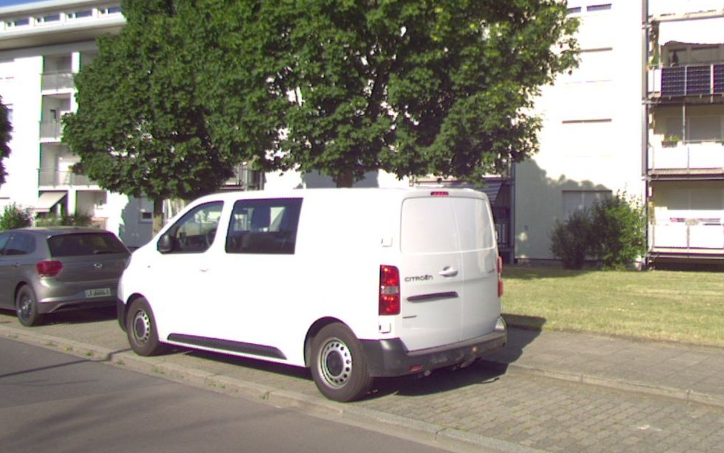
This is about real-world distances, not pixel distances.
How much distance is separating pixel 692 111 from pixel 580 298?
17.3 metres

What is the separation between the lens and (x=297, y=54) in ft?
44.4

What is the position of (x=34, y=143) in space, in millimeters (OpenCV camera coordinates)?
(-19191, -4770, 45037)

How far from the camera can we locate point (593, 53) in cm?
2889

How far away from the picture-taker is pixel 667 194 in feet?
91.4

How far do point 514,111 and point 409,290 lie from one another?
789 cm

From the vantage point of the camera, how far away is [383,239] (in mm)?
6163

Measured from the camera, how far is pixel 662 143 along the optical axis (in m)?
27.8

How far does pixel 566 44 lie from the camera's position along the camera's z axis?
15.1m

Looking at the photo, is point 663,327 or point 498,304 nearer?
point 498,304

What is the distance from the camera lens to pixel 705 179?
83.6 feet

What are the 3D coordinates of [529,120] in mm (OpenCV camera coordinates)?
(3484, -2129, 15039)

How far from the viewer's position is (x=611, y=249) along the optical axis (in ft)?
74.1

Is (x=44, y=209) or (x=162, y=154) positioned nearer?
(x=162, y=154)

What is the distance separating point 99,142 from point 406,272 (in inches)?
736

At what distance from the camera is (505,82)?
1336 centimetres

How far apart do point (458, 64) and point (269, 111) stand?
3.86 metres

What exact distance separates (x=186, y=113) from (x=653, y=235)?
16444 millimetres

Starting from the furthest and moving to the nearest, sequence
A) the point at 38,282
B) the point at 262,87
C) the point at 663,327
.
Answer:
1. the point at 262,87
2. the point at 38,282
3. the point at 663,327

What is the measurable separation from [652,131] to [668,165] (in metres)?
2.42

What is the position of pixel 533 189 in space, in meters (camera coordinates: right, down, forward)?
(7.07, -1.45, 29.75)

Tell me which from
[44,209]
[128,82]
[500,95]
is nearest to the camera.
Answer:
[500,95]

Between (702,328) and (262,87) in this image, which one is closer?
(702,328)
